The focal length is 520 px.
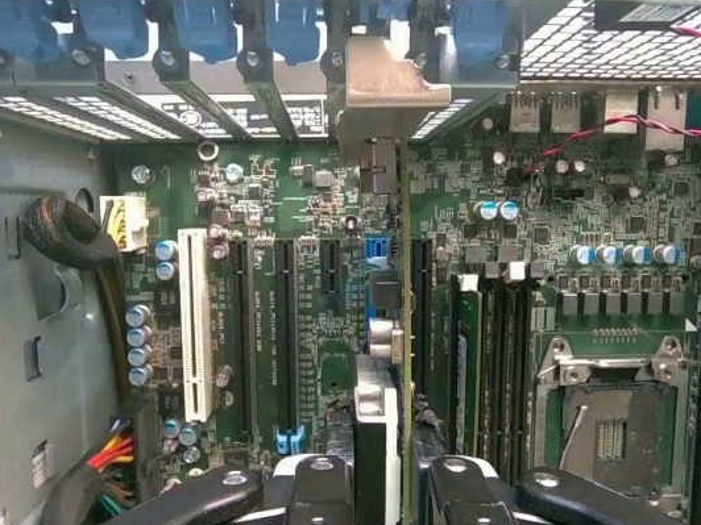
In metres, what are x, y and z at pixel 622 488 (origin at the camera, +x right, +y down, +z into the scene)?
(0.135, 0.112, 0.253)

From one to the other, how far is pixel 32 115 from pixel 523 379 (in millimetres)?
225

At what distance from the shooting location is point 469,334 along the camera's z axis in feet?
0.718

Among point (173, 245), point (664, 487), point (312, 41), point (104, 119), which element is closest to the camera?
point (312, 41)

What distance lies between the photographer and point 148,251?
0.774 ft

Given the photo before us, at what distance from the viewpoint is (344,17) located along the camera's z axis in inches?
4.84

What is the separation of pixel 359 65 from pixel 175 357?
0.172 metres

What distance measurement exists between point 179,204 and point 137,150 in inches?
1.18

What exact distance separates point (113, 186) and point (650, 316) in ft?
0.849

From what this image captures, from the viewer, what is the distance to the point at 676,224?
243 millimetres

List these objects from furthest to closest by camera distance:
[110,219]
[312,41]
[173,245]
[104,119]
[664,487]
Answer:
[664,487], [173,245], [110,219], [104,119], [312,41]

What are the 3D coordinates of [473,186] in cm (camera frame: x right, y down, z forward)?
(5.7, -3.5, 23.9)

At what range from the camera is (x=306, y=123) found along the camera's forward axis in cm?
20.9

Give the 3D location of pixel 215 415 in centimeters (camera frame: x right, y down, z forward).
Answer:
(-6.4, 7.2, 24.5)

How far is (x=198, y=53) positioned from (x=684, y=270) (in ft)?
0.783

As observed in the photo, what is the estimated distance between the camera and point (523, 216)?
9.47 inches

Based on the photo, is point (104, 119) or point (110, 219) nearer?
point (104, 119)

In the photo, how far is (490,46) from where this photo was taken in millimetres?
117

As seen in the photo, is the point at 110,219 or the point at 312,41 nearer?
the point at 312,41

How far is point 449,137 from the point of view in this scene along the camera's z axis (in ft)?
0.775

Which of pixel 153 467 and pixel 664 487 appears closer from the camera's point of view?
pixel 153 467

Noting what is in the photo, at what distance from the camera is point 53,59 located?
0.399 ft

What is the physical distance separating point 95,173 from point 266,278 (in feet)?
0.288
